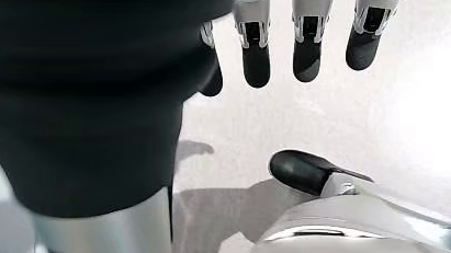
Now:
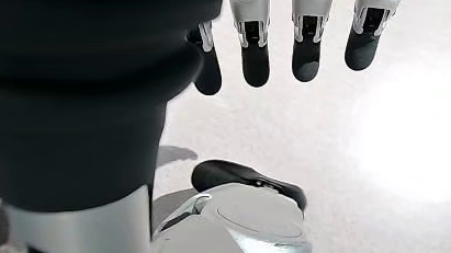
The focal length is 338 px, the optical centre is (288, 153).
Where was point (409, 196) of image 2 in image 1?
out of view
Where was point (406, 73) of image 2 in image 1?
out of view
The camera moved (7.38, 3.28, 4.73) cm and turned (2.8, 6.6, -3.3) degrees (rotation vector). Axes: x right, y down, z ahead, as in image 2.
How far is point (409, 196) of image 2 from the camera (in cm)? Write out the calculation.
In image 1: out of view, so can't triangulate
Depth by eye ≈ 58.1 cm
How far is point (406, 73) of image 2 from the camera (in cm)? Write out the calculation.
In image 1: out of view, so can't triangulate
Depth by eye ≈ 58.6 cm
